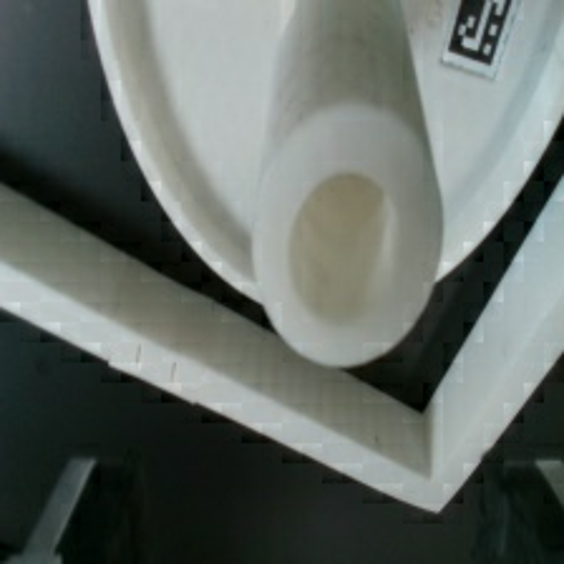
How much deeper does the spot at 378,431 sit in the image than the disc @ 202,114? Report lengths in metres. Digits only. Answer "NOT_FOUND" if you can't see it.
0.062
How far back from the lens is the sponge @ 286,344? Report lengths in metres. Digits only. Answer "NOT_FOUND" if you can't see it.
NOT_FOUND
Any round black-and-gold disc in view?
nope
